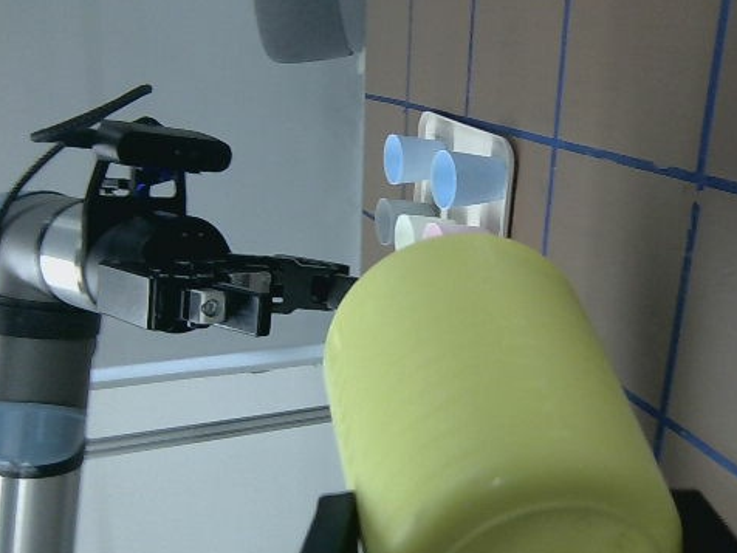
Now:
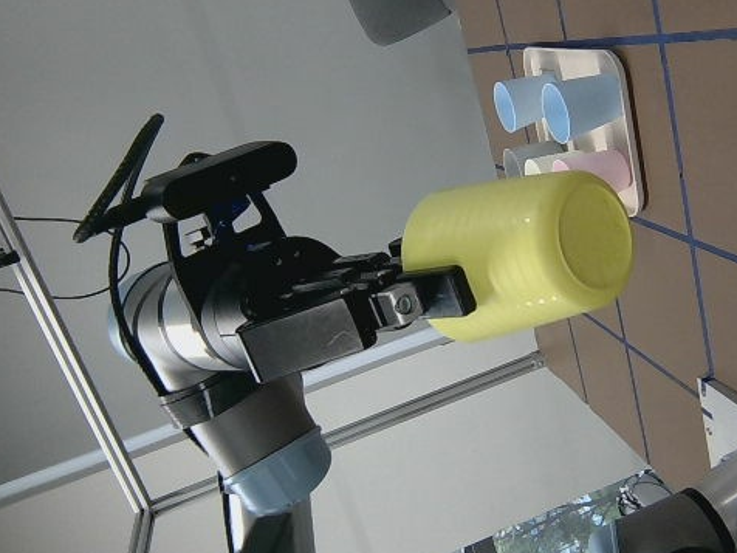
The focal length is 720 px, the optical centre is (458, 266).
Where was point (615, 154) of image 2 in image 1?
[485, 232]
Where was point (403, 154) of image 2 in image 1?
[265, 172]
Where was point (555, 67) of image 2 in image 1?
[448, 137]
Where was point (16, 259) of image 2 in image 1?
out of view
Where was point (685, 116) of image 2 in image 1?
[558, 218]
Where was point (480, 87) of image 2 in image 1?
[368, 132]
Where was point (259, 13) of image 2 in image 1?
out of view
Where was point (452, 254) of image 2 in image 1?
moved
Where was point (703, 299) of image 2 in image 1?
hidden
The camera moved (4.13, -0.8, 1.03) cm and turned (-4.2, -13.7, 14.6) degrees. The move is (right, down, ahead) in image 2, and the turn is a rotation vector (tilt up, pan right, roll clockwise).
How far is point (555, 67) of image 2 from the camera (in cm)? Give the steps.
In image 1: (448, 137)
Lens distortion: small
Without the rotation = (448, 137) rotated by (4.2, 13.7, -14.6) degrees = (582, 63)
Parallax in x = 582 − 555 = 27 px
Pixels from centre = 582 − 458 = 124 px
Depth = (focal length × move right − pixels from centre × move ahead) / parallax = (720 × 4.13 − 124 × 1.03) / 27 = (2973.6 − 127.72) / 27 = 2845.88 / 27 = 105.4 cm
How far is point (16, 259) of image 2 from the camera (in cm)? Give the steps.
In image 1: out of view, so can't triangulate
Depth by eye ≈ 128.1 cm
